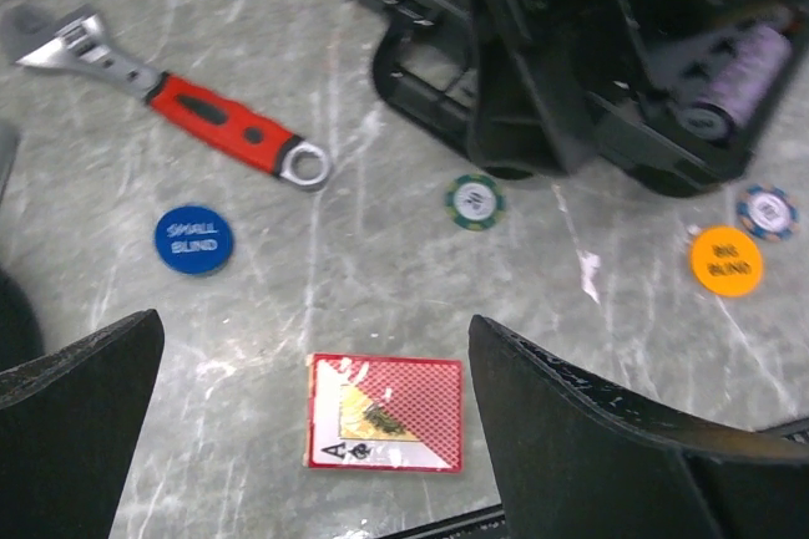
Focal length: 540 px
In this picture, the red-handled wrench seen at (66, 45) is left of the gripper or right? Answer: left
What is the fingertip distance to the green chip seen at (474, 198), in metres? Number only. Answer: 0.247
Teleop check — nudging the hand 0.2 m forward, would it still be short of the red-handled wrench seen at (66, 45)? Answer: yes
Guess how far the blue disc seen at (195, 235) is from the lens. Report lengths in metres. Number only. Answer: 0.347
Sideways adjustment for the blue disc seen at (195, 235), in metres? Number only. Positive means right. Answer: -0.086
